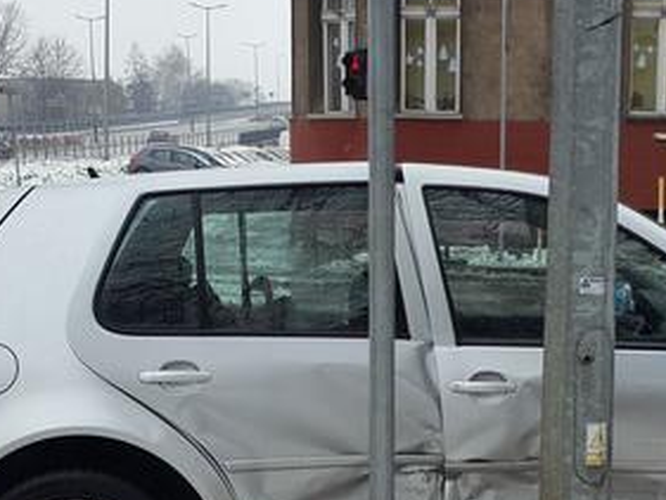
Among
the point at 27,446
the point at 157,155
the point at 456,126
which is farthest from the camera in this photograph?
the point at 157,155

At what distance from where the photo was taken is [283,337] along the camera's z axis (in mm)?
5566

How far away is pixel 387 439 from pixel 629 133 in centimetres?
2190

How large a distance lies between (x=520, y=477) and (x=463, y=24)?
69.1ft

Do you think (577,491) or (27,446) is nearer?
(577,491)

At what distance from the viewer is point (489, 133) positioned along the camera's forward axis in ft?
85.4

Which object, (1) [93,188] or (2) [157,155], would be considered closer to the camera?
(1) [93,188]

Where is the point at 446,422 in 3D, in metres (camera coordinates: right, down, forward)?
(0.38, 0.58, 5.45)

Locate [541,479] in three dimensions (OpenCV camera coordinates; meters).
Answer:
(0.59, 0.65, 4.55)

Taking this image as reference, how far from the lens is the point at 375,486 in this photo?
4.24 metres

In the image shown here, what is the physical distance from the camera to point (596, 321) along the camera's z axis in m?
4.47

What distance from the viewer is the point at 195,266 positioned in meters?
5.69

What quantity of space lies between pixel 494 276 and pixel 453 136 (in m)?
20.6

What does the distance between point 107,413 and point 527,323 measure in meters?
1.45

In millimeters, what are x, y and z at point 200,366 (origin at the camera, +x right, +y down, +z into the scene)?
(-443, 390, 5496)

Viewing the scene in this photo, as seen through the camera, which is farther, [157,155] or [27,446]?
[157,155]

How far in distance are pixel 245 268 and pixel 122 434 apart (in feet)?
2.39

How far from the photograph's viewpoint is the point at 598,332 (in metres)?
4.47

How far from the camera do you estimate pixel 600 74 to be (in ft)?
14.5

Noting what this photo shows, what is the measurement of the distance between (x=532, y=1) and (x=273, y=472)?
21.2 metres

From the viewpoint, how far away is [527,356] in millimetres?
5485

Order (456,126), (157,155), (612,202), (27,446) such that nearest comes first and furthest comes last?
(612,202)
(27,446)
(456,126)
(157,155)

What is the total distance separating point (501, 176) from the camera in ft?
19.2
